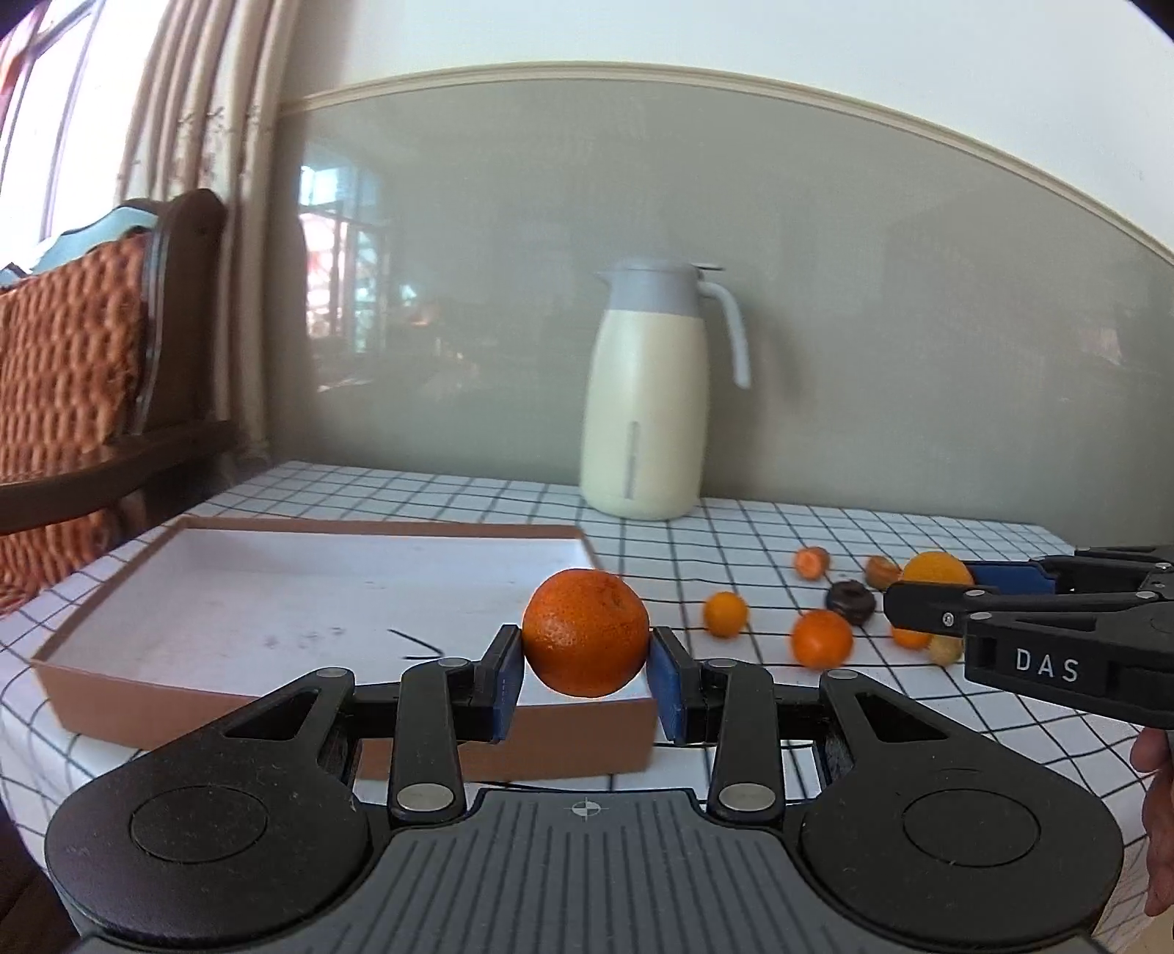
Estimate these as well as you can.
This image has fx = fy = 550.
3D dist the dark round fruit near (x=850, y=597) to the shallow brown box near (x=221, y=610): 18.3 inches
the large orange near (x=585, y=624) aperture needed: 1.3 inches
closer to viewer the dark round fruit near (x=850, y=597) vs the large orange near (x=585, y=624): the large orange
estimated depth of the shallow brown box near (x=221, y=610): 12.8 inches
